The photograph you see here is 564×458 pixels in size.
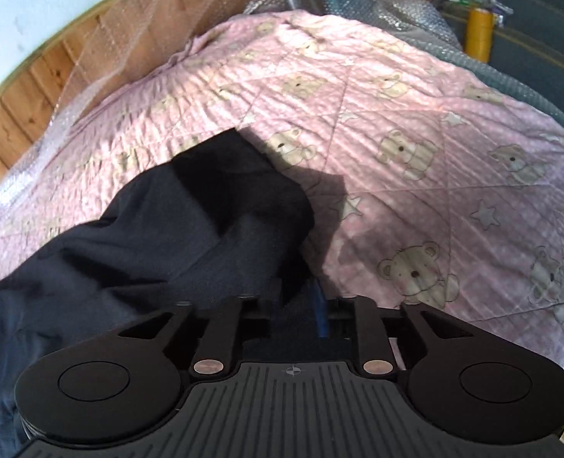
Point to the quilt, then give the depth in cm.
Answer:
(406, 130), 27.8 cm

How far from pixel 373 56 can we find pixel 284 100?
169 mm

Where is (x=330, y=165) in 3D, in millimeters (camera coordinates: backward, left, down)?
(-277, -48, -63)

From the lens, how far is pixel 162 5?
1.358 ft

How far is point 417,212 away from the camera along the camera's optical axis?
0.23m

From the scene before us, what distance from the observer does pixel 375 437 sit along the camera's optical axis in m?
0.04

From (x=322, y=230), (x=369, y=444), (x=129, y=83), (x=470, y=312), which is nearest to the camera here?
(x=369, y=444)

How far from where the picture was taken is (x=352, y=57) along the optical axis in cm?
37.7

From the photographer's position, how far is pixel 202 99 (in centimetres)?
40.6

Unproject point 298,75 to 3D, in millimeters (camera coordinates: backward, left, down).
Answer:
(-379, -23, -225)

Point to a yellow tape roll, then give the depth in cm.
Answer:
(479, 34), 71.7 cm

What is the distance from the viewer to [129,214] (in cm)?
27.8

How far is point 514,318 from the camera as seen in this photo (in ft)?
0.52

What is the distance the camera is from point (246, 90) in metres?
0.39

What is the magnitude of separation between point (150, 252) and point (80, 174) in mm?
277

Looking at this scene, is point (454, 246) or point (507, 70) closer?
point (454, 246)

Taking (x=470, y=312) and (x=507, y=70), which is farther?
(x=507, y=70)

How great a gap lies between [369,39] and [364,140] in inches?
10.58

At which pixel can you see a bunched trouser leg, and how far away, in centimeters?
[175,246], 25.3 centimeters
